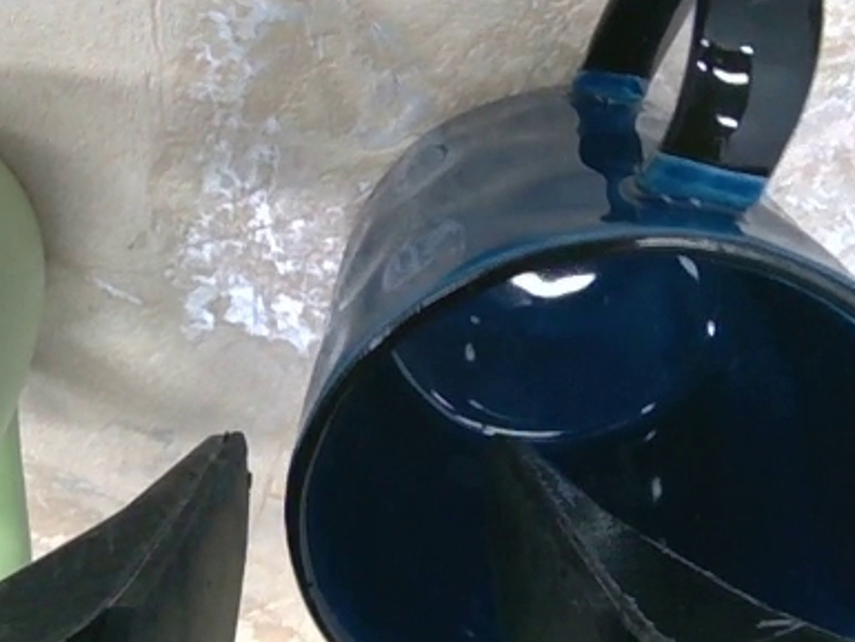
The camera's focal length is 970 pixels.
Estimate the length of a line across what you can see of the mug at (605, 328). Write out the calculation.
Real size ≈ 6.5 cm
Endpoints: (305, 419), (832, 260)
Size in pixels = sqrt((832 - 305)^2 + (419 - 260)^2) = 550 px
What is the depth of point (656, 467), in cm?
19.7
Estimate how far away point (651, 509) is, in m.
0.19
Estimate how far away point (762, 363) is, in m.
0.18
